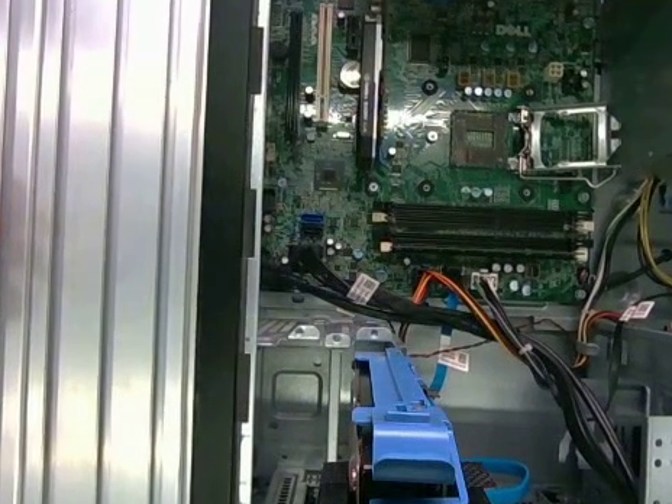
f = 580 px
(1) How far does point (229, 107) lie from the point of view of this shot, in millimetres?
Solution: 265 mm
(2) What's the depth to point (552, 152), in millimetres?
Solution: 421 mm
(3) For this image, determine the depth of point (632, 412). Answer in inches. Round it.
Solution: 14 in
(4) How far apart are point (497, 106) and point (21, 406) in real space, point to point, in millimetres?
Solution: 419 mm
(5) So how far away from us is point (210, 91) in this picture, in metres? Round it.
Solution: 0.26 m
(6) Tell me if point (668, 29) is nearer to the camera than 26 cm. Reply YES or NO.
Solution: NO
